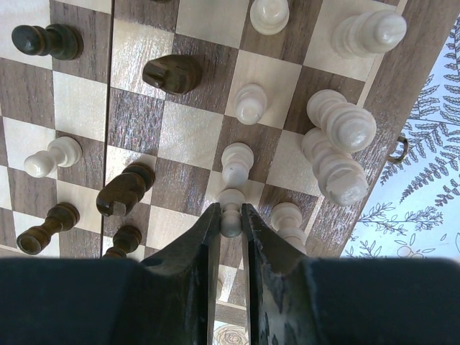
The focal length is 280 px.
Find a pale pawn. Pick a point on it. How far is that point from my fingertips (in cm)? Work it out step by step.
Where the fingertips would meet: pixel (229, 212), depth ≈ 14.9 cm
Pale pawn: pixel (62, 152), depth ≈ 14.3 cm
Ahead = object depth - fingertip depth = 14.3 - 14.9 = -0.6 cm
Right of the fingertips ≈ -8.5 cm
Down from the fingertips ≈ -3.1 cm
Distance = √(ahead² + right² + down²) = √((-0.6)² + (-8.5)² + (-3.1)²) = 9.1 cm
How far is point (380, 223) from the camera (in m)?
0.183
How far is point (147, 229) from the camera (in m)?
0.171
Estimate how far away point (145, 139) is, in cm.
14.8
